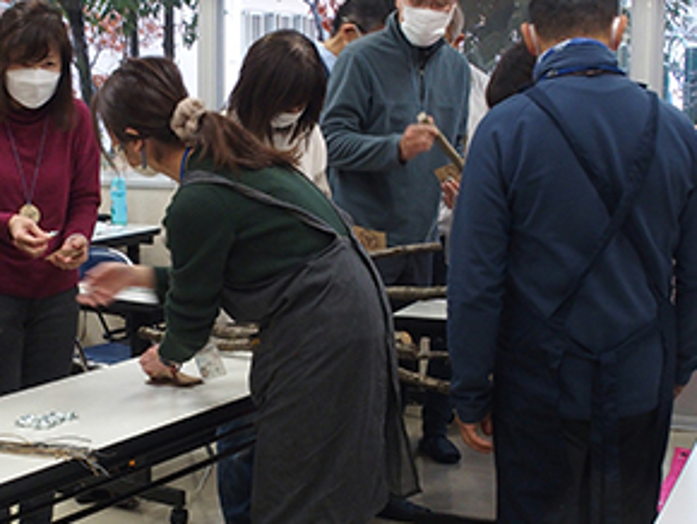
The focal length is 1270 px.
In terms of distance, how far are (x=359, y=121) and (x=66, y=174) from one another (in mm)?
1044

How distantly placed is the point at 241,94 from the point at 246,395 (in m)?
0.68

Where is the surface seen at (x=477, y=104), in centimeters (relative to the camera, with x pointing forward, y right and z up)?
(483, 47, 59)

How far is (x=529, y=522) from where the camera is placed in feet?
8.67

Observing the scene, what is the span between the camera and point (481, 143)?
2586mm

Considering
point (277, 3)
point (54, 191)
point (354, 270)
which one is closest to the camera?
point (354, 270)

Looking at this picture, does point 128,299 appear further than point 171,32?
No

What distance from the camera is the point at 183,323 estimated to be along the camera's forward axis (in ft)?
8.57

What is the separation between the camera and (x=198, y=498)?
14.4 feet

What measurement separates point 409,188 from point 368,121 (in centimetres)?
26

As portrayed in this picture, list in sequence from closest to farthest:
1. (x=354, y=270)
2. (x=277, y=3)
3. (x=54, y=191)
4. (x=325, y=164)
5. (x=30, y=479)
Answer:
1. (x=30, y=479)
2. (x=354, y=270)
3. (x=54, y=191)
4. (x=325, y=164)
5. (x=277, y=3)

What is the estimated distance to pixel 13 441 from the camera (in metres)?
2.43

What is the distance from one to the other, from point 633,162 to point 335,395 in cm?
74

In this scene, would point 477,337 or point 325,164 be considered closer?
point 477,337

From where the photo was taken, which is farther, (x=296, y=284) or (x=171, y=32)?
(x=171, y=32)

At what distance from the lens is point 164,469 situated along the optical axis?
479 centimetres

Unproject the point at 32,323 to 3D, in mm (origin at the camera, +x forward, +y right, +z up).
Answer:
(3237, -823, -160)

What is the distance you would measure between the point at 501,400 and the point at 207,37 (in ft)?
12.9

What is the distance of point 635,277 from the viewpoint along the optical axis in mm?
2556

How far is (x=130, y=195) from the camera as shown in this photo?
635cm

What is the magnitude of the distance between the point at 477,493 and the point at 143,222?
102 inches

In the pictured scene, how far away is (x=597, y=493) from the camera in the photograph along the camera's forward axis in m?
2.62

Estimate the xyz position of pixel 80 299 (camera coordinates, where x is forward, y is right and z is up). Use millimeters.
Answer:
(3395, -728, -101)
